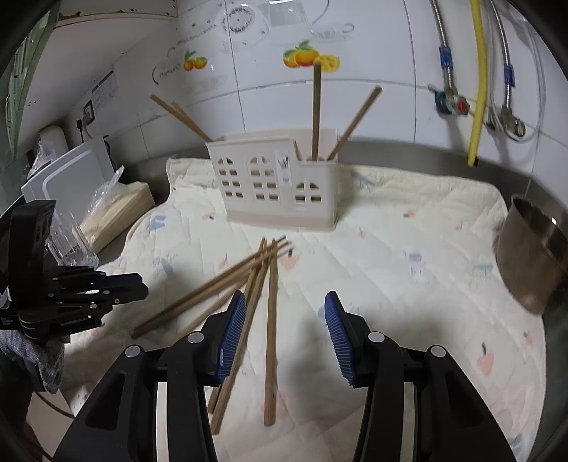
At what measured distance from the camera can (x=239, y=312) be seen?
0.109 meters

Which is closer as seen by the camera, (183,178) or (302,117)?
(302,117)

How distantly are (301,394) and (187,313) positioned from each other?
15.9cm

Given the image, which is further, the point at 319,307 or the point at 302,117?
the point at 302,117

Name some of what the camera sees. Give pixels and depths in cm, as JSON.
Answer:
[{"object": "holder", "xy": [277, 185], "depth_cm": 29.9}]

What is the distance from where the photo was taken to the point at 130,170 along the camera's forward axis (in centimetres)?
53.6

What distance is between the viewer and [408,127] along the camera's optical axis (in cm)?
30.3

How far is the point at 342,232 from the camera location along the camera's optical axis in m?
0.318

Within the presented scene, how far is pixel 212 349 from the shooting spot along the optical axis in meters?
0.075

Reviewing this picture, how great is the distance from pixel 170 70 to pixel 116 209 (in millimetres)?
358

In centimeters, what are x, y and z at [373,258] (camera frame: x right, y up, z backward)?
(11.7, -2.2, -26.6)

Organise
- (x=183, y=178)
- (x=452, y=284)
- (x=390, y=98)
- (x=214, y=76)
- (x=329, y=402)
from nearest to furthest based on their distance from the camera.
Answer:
(x=329, y=402) < (x=452, y=284) < (x=390, y=98) < (x=214, y=76) < (x=183, y=178)

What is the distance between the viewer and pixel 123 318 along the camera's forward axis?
225 millimetres

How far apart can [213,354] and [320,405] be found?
12.6cm

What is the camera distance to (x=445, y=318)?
6.94 inches

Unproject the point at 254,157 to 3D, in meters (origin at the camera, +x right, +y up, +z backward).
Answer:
(-0.040, 0.114, -0.280)

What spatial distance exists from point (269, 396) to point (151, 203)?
0.556m

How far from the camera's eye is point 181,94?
375 millimetres
